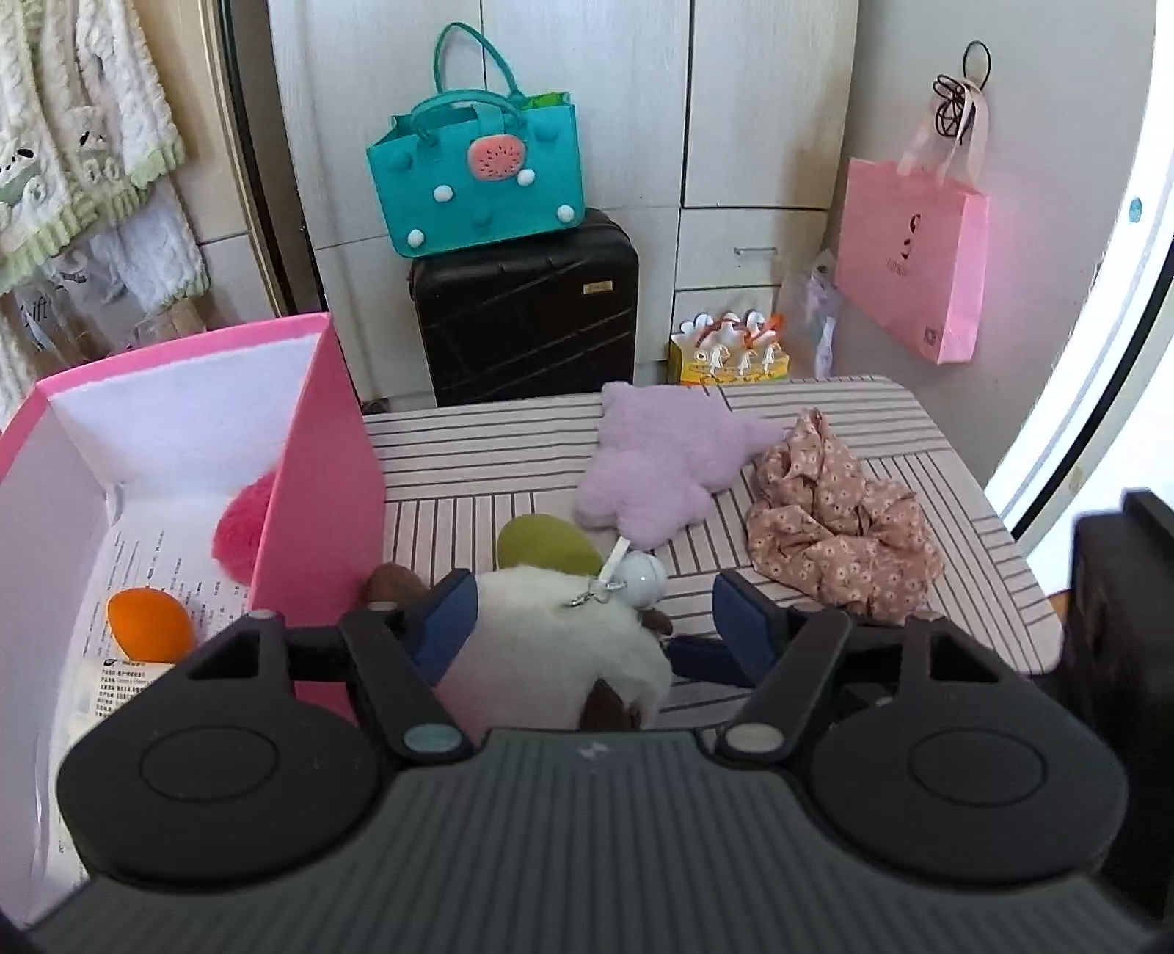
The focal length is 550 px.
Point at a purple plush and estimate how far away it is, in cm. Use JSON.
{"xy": [674, 445], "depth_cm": 26.5}
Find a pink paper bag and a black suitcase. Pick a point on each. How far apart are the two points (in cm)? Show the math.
Pink paper bag: at (910, 266), depth ≈ 71.1 cm
Black suitcase: at (536, 316), depth ≈ 83.8 cm
Gap in the image plane ≈ 58.8 cm
Depth gap = 83.8 − 71.1 = 12.7 cm
Distance = √(gap in the image plane² + depth gap²) = √(58.8² + 12.7²) = 60.2 cm
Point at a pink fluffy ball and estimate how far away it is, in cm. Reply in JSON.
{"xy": [238, 531], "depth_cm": 22.2}
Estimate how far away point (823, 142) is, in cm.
91.1
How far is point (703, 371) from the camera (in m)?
1.13
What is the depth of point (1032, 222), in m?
0.51
